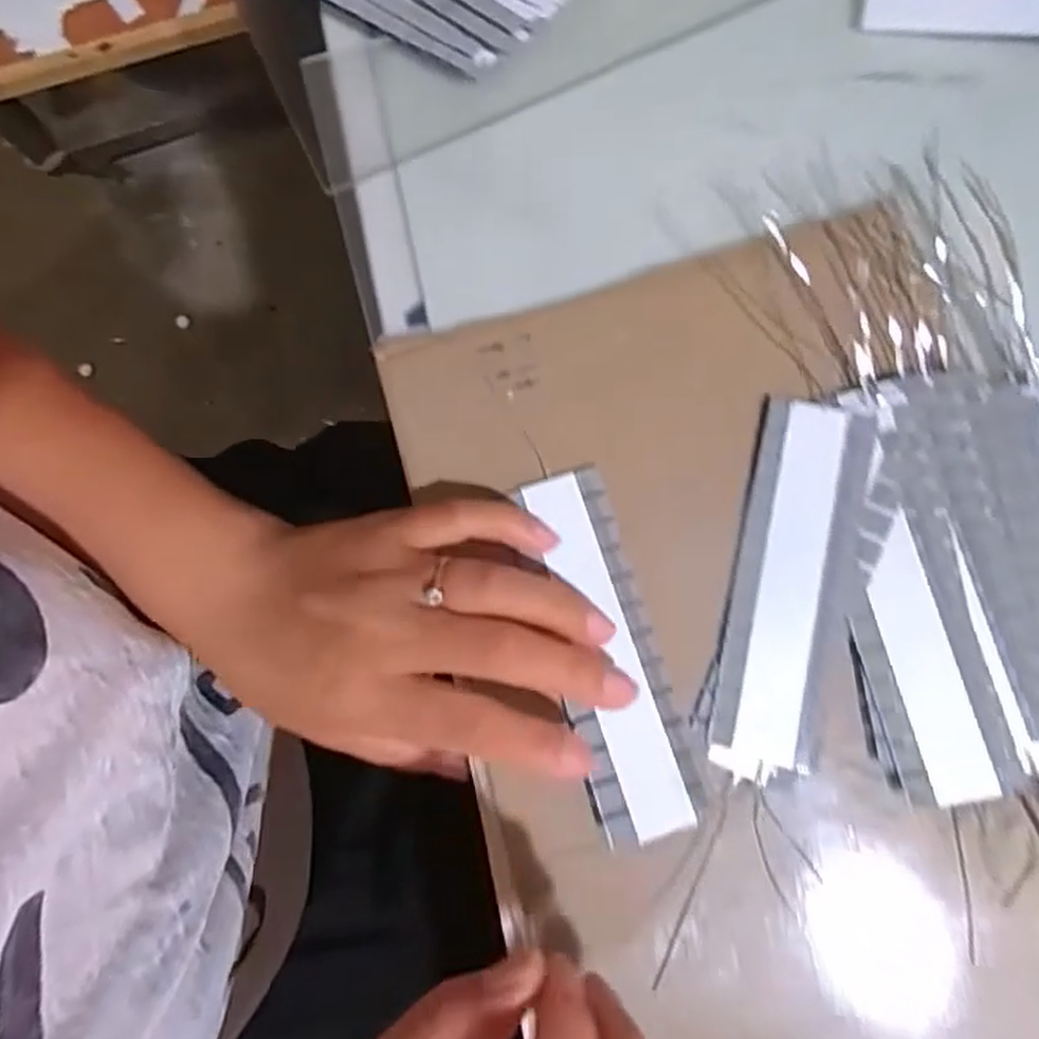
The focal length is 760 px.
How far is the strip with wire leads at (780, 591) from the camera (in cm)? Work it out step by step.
Edge pixels: (825, 404), (750, 782)
Physical size ≈ 14.2 cm
Size in the image = √((825 - 750)² + (782 - 404)²) = 385 px
Depth = focal length × physical size / size in the image = 760 × 14.2 / 385 = 28.0 cm
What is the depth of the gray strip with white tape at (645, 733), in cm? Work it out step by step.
Edge pixels: (544, 478), (659, 842)
Physical size ≈ 13.8 cm
Size in the image = √((659 - 544)² + (842 - 478)²) = 382 px
Depth = focal length × physical size / size in the image = 760 × 13.8 / 382 = 27.5 cm
